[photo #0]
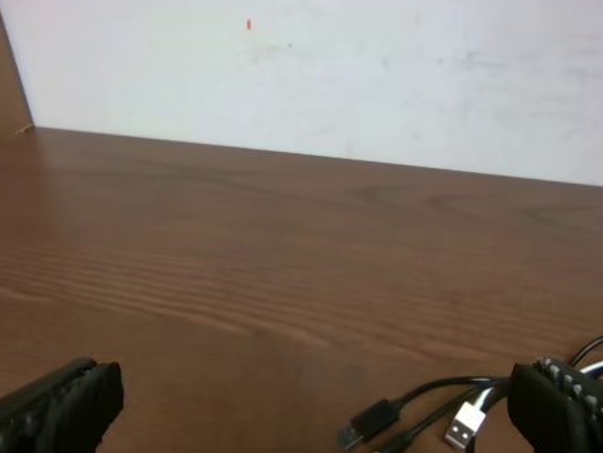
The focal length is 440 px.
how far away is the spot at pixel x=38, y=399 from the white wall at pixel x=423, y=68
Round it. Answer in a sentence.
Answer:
Measured point to point, the white wall at pixel x=423, y=68 and the spot at pixel x=38, y=399 are 54 cm apart.
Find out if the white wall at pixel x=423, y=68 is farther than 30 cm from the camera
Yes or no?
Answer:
yes
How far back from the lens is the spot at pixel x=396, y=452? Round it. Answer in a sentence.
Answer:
From the lens, the spot at pixel x=396, y=452 is about 25 cm away.
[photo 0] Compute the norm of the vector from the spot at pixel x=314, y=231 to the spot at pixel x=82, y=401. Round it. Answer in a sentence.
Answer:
The real-world distance between the spot at pixel x=314, y=231 and the spot at pixel x=82, y=401 is approximately 38 cm.
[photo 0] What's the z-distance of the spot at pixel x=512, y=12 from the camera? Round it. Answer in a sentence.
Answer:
The distance from the camera to the spot at pixel x=512, y=12 is 48 cm.
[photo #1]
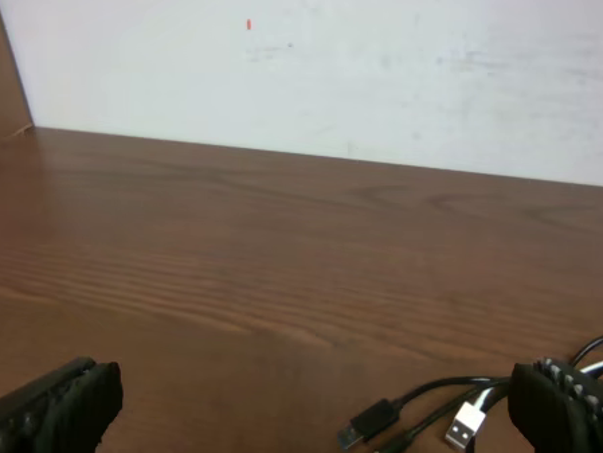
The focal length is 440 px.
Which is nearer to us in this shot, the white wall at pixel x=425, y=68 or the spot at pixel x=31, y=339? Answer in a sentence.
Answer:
Between the white wall at pixel x=425, y=68 and the spot at pixel x=31, y=339, the lens is nearest to the spot at pixel x=31, y=339.
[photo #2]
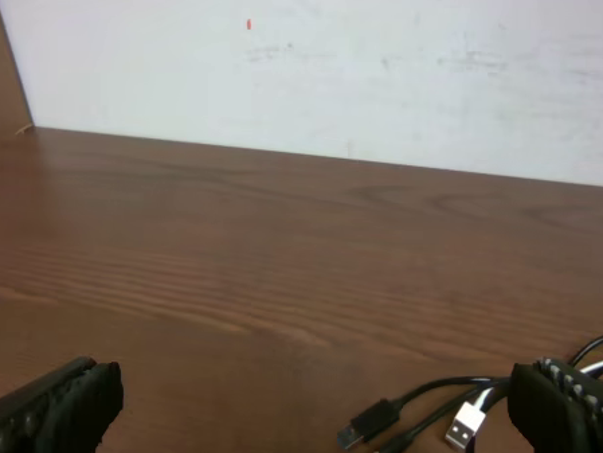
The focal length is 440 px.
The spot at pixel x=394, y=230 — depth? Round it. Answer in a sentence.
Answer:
Relative to the camera, the spot at pixel x=394, y=230 sits at a depth of 45 cm.
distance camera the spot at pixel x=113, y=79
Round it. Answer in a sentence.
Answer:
The distance from the camera to the spot at pixel x=113, y=79 is 62 cm.
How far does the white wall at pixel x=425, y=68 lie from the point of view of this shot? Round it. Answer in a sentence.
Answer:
The camera is separated from the white wall at pixel x=425, y=68 by 53 cm.
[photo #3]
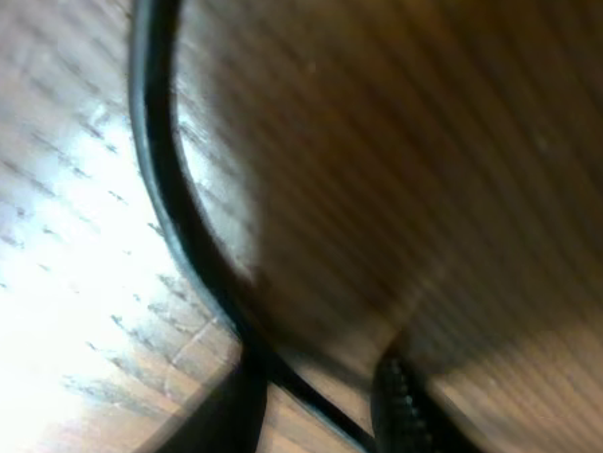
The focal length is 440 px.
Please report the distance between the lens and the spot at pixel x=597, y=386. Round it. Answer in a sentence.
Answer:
The camera is separated from the spot at pixel x=597, y=386 by 10 cm.
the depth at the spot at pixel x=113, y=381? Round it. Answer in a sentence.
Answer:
The spot at pixel x=113, y=381 lies at roughly 10 cm from the camera.
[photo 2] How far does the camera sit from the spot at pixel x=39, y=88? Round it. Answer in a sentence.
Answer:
The spot at pixel x=39, y=88 sits 65 cm from the camera.
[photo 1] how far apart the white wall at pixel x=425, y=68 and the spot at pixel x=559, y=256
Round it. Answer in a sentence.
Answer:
Taking depth into account, the white wall at pixel x=425, y=68 and the spot at pixel x=559, y=256 are 27 cm apart.
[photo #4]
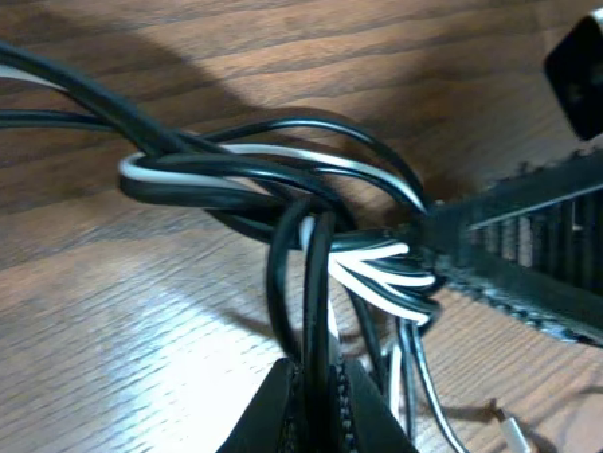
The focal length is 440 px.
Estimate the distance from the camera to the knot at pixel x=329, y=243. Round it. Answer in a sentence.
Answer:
The knot at pixel x=329, y=243 lies at roughly 11 cm from the camera.
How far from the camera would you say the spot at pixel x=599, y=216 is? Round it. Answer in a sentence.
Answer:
Relative to the camera, the spot at pixel x=599, y=216 sits at a depth of 12 cm.
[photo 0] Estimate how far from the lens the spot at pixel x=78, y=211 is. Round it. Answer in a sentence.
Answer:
From the lens, the spot at pixel x=78, y=211 is about 47 cm away.
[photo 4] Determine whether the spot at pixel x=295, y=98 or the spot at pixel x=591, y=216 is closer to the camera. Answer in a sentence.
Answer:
Looking at the spot at pixel x=295, y=98 and the spot at pixel x=591, y=216, the camera sits closer to the spot at pixel x=591, y=216.
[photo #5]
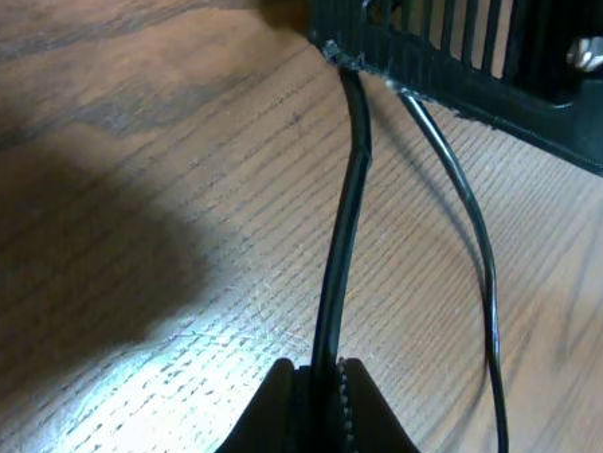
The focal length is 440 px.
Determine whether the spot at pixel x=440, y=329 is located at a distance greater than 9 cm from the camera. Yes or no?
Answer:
yes
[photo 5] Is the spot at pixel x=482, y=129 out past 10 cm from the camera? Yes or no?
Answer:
yes
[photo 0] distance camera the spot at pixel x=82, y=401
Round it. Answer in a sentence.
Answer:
The camera is separated from the spot at pixel x=82, y=401 by 8 cm.
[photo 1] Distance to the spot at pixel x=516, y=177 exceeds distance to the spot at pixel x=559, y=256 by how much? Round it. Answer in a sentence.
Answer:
The depth of the spot at pixel x=516, y=177 exceeds that of the spot at pixel x=559, y=256 by 15 cm.
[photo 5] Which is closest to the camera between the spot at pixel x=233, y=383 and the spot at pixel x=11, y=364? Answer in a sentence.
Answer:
Checking the spot at pixel x=233, y=383 against the spot at pixel x=11, y=364, the one with less depth is the spot at pixel x=11, y=364.
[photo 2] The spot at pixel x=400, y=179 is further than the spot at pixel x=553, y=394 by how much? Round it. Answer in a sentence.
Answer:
Relative to the spot at pixel x=553, y=394, the spot at pixel x=400, y=179 is further back by 47 cm.
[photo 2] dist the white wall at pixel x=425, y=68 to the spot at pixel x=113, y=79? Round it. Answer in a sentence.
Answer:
Between the white wall at pixel x=425, y=68 and the spot at pixel x=113, y=79, the distance is 43 cm.
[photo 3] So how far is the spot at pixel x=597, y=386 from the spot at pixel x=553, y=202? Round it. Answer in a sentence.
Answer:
The real-world distance between the spot at pixel x=597, y=386 and the spot at pixel x=553, y=202 is approximately 6 cm.
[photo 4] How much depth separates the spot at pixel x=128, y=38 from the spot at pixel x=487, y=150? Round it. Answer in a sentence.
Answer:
Subtracting the depth of the spot at pixel x=128, y=38 from that of the spot at pixel x=487, y=150 gives 7 cm.
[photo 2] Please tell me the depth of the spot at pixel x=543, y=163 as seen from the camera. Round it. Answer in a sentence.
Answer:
From the lens, the spot at pixel x=543, y=163 is about 56 cm away.
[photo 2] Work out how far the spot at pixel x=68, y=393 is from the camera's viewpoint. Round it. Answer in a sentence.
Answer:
The spot at pixel x=68, y=393 is at a depth of 8 cm.
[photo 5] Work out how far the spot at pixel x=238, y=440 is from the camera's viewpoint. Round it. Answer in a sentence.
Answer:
In camera coordinates, the spot at pixel x=238, y=440 has a depth of 6 cm.
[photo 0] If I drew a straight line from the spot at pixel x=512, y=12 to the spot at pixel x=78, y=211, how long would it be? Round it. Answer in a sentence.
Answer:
The vector from the spot at pixel x=512, y=12 to the spot at pixel x=78, y=211 has a length of 53 cm.
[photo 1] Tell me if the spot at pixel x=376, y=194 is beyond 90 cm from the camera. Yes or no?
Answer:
no
